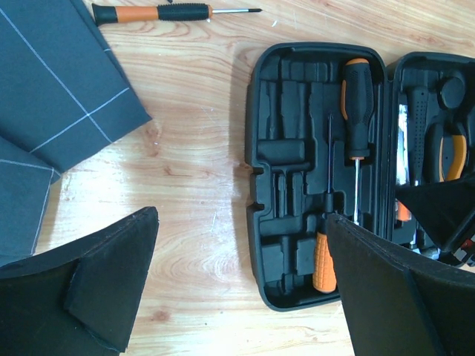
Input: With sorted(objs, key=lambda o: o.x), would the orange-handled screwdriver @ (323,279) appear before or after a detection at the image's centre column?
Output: after
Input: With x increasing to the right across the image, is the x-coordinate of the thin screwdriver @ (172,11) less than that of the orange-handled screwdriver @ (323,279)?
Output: yes
